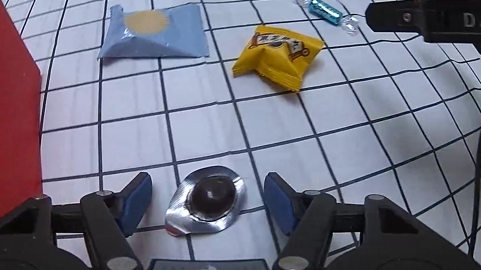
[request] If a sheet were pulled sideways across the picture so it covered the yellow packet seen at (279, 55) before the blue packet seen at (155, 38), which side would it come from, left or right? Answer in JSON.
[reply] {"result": "right"}
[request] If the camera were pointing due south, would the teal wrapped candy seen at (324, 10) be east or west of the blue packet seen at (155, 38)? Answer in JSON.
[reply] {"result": "west"}
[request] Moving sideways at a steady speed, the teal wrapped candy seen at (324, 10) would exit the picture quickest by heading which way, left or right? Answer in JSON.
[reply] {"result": "right"}
